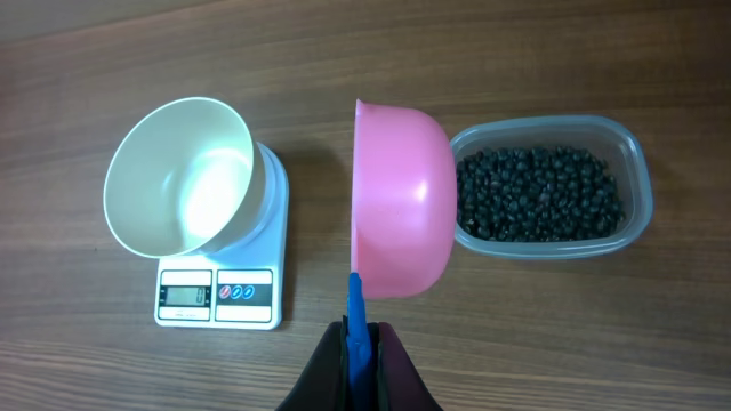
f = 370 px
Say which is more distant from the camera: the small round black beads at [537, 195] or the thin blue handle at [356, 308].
The small round black beads.

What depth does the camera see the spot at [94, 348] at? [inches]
17.4 inches.

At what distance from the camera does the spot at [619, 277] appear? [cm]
33.6 centimetres.

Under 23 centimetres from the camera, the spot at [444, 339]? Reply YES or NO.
NO.

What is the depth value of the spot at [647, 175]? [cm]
28.6 centimetres.

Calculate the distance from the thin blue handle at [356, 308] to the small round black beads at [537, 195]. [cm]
28.4 centimetres.

